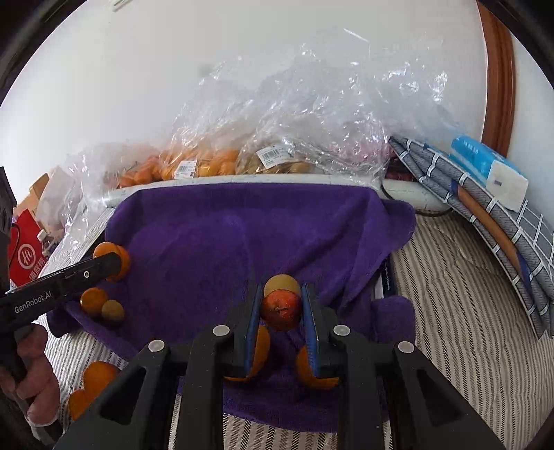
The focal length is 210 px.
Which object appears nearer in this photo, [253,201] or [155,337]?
[155,337]

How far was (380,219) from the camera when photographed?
0.17 m

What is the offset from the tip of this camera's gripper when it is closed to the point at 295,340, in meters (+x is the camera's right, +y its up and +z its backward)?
(0.009, -0.034, -0.003)

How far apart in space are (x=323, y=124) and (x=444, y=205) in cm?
18.9

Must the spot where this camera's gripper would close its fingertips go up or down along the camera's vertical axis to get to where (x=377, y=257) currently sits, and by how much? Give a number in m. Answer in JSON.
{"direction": "up", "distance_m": 0.021}

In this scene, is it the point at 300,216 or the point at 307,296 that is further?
the point at 300,216

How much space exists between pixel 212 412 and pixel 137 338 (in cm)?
15.2

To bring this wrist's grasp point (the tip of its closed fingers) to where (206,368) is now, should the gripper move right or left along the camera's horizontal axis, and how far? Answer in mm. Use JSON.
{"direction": "left", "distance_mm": 24}

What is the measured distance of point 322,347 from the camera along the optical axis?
0.07m

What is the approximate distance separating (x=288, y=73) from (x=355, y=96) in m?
0.13

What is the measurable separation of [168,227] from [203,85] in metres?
0.27

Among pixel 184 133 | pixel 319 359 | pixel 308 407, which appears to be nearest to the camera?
pixel 319 359

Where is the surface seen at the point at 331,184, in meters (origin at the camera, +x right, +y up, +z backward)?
(0.054, 0.055, -0.219)

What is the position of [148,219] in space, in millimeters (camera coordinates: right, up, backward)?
(-189, 23, -263)

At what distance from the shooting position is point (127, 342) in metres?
0.14

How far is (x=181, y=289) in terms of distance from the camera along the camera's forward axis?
0.18m

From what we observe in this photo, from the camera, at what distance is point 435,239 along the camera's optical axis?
195 millimetres

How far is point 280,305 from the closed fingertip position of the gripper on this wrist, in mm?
28

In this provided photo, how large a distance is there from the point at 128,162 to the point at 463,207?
1.772 feet

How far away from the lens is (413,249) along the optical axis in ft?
0.62

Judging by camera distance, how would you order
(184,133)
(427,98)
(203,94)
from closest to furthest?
(427,98) < (203,94) < (184,133)

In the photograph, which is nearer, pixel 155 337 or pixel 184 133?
pixel 155 337

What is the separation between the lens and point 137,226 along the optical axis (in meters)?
0.26

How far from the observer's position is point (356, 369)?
5.4cm

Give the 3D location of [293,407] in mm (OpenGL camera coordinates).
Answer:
(8, -101, -97)

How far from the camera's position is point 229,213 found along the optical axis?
0.804ft

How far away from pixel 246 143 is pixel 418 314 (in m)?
0.32
